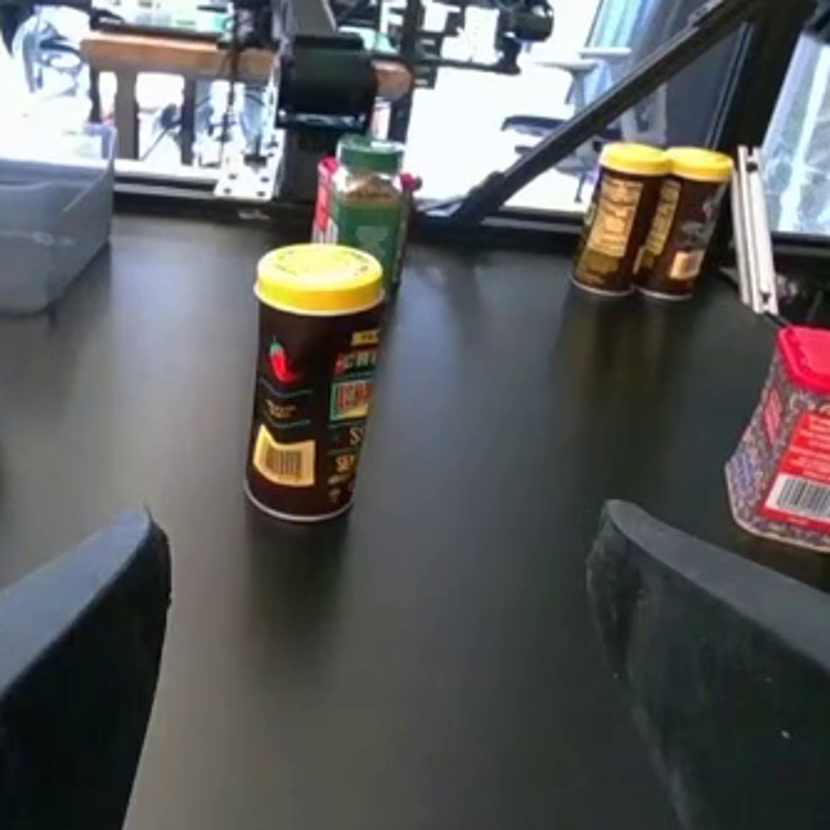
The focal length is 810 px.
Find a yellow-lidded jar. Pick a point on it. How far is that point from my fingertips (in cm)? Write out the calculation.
Where the fingertips would meet: at (378, 548), depth: about 11.0 cm
Yellow-lidded jar: at (311, 381), depth: about 32.6 cm
Ahead = object depth - fingertip depth = 32.6 - 11.0 = 21.6 cm
Right of the fingertips: about -0.7 cm
Down from the fingertips: about -3.0 cm
Straight-line distance = sqrt(ahead^2 + right^2 + down^2) = sqrt(21.6^2 + (-0.7)^2 + (-3.0)^2) = 21.8 cm
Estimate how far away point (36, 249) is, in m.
0.492
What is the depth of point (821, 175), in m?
2.625
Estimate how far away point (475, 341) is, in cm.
55.0
